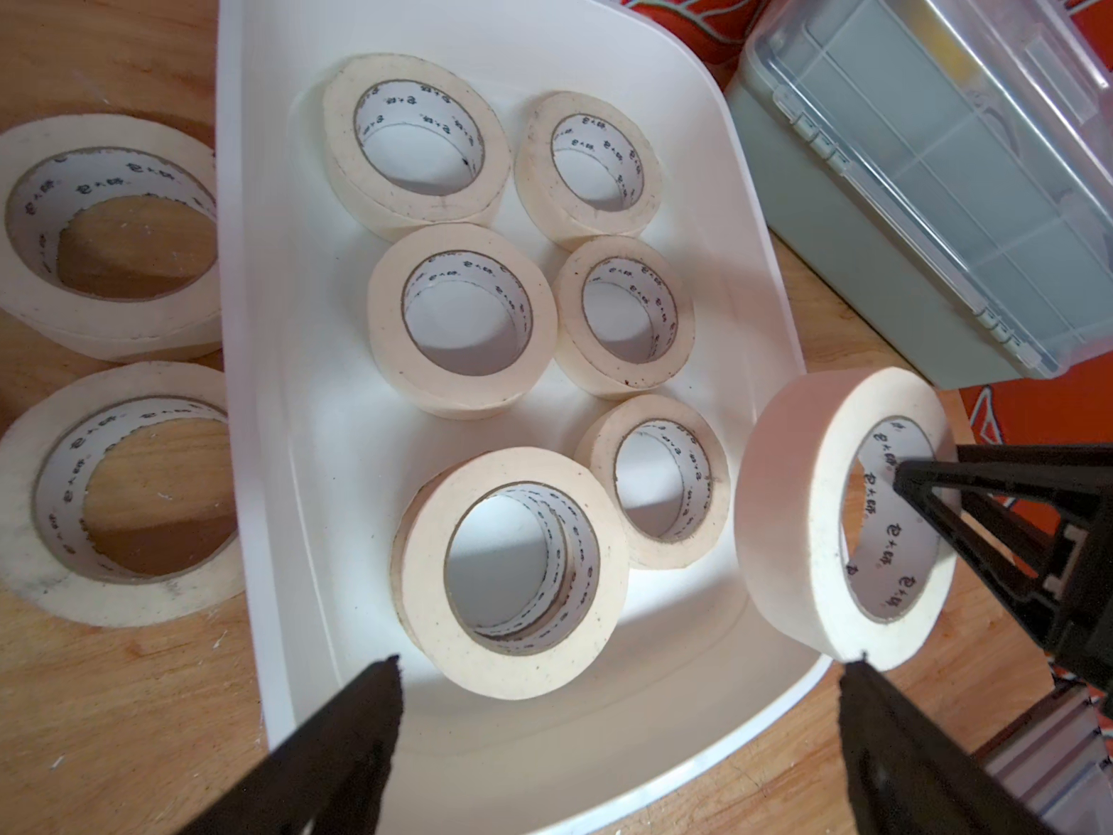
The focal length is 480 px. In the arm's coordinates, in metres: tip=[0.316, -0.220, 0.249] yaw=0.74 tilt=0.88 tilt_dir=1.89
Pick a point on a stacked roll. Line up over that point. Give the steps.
Stacked roll: pixel (515, 577)
Spot straight below the gripper: (469, 624)
Error right in the image ≈ 0.039 m
Error up in the image ≈ 0.021 m
Image right, in the arm's axes = (cos(yaw), sin(yaw)) = (cos(0.74), sin(0.74)) = (0.738, 0.674)
Image up, in the arm's axes = (-sin(yaw), cos(yaw)) = (-0.674, 0.738)
Move = error right * image right + error up * image up = 0.039 * (0.738, 0.674) + 0.021 * (-0.674, 0.738) = (0.015, 0.042) m
Goal = tip + move = (0.316, -0.220) + (0.015, 0.042) = (0.331, -0.178) m
Length of the move = sqrt(0.015^2 + 0.042^2) = 0.045 m
Lined up before the move (within 0.02 m)? 0.045 >= 0.02, so no
